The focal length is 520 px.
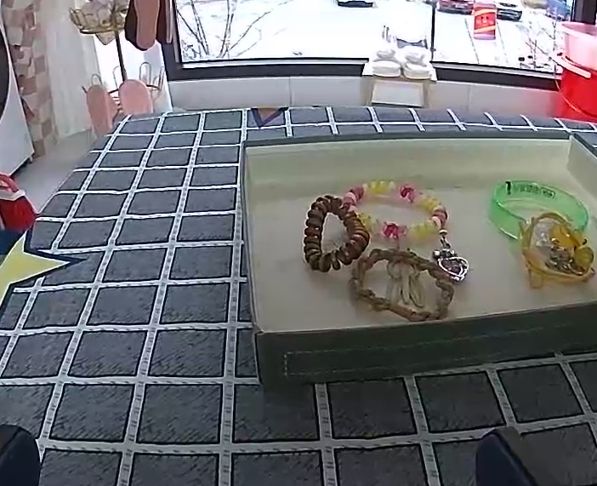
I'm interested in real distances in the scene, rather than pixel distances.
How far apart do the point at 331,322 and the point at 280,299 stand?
3.3 centimetres

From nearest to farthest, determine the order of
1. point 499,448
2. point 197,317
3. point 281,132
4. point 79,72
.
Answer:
point 499,448 → point 197,317 → point 281,132 → point 79,72

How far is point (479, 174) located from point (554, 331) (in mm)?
200

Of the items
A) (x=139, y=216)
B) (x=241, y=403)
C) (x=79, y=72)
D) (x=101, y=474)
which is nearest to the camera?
(x=101, y=474)

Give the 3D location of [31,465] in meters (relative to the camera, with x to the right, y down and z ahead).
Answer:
(-0.055, 0.046, 0.091)

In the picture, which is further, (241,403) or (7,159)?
(7,159)

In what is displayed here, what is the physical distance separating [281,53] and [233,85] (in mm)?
246

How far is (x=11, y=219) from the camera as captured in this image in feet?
4.043

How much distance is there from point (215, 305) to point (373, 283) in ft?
0.297

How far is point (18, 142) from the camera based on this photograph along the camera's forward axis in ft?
5.537

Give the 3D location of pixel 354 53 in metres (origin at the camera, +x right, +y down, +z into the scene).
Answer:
(0.241, -0.792, 2.091)

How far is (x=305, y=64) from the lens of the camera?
81.30 inches

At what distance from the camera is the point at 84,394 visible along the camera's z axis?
235 mm

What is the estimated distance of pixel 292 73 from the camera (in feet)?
6.802

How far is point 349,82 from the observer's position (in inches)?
81.36

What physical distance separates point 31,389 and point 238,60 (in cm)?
206.0

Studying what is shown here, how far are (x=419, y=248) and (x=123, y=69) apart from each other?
1793 mm

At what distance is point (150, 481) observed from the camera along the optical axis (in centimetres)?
19.7

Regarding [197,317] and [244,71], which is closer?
[197,317]

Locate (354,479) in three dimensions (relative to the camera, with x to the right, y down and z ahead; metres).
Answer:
(0.024, 0.096, 0.199)

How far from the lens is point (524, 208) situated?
369 millimetres

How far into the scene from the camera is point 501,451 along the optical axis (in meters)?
0.092

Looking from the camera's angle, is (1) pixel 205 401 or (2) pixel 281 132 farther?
(2) pixel 281 132
